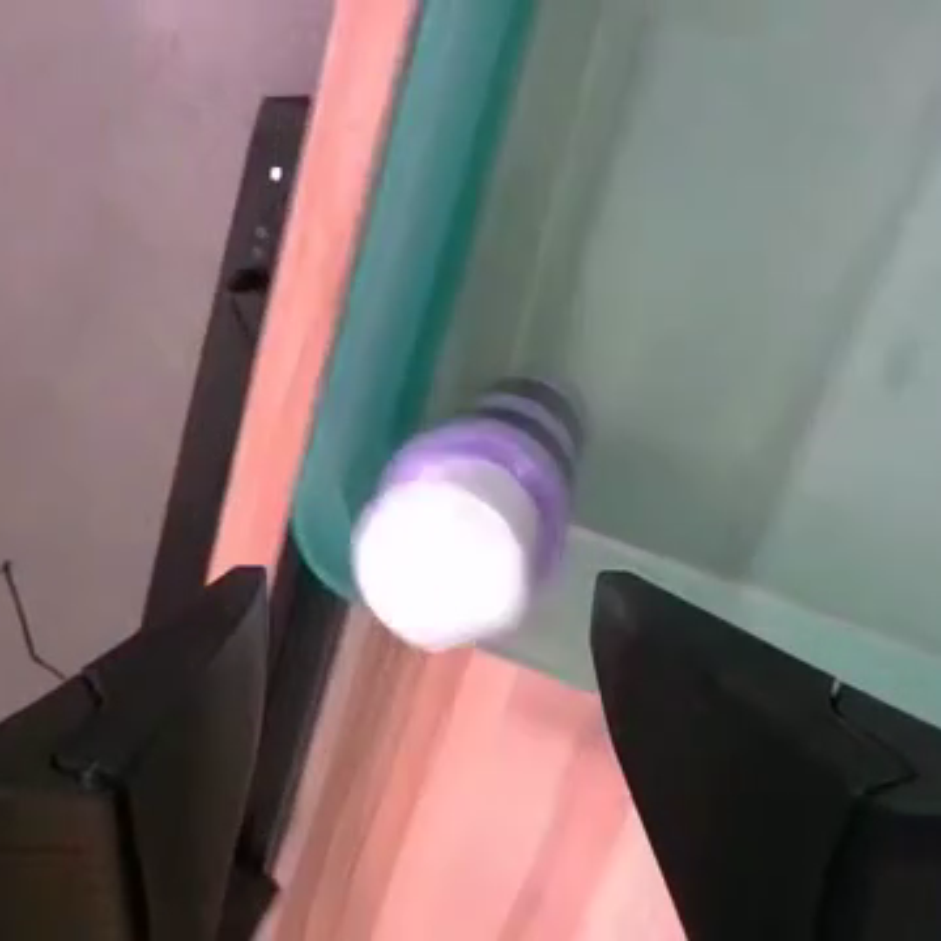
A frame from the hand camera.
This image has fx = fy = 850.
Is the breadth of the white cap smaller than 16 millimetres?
No
